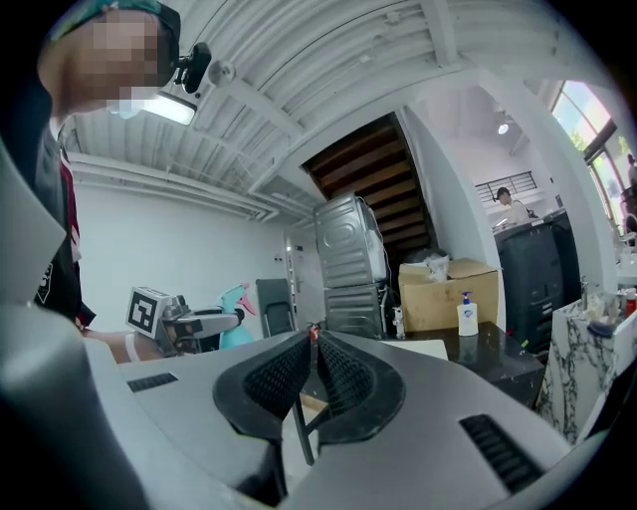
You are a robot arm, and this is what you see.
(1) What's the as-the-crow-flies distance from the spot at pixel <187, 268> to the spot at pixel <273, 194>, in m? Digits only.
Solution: 1.639
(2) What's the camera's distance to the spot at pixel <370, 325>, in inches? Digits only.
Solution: 44.4
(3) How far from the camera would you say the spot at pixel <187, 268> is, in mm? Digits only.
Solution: 1670
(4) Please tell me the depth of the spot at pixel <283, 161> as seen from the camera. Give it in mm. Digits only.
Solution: 1631
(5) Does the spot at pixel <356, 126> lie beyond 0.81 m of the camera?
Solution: yep
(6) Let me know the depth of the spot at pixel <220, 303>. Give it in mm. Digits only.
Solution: 238
